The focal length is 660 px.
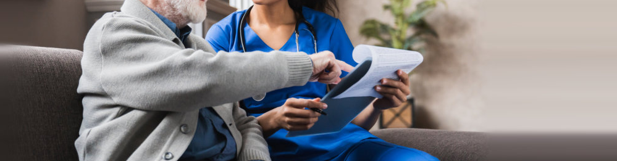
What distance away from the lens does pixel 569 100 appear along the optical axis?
738 mm

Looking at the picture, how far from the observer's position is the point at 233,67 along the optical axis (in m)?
1.17

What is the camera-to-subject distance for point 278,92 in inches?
65.3

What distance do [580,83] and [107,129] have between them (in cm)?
79

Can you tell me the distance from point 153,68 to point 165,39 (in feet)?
0.37

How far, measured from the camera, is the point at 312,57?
4.43 ft

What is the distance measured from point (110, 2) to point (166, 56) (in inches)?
58.2

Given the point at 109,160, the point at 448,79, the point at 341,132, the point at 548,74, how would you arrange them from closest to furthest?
the point at 548,74 → the point at 109,160 → the point at 341,132 → the point at 448,79

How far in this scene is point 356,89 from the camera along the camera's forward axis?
1436mm

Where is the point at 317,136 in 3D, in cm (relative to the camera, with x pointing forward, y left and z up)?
(163, -2, -14)

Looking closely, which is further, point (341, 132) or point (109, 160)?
point (341, 132)

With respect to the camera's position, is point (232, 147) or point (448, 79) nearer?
point (232, 147)

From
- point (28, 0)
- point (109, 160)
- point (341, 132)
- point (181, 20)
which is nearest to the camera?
point (109, 160)

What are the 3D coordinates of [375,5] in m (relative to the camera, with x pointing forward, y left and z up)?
(6.13, -0.58, 0.68)

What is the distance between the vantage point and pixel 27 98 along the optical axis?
49.9 inches

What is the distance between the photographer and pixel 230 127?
1365 mm

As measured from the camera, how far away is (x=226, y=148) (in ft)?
4.37

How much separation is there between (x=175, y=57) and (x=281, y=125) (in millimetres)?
392

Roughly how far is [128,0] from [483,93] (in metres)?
5.00

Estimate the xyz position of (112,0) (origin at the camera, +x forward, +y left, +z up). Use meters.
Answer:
(2.51, 0.76, 0.31)

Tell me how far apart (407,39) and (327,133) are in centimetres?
430

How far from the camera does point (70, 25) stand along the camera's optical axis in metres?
2.47
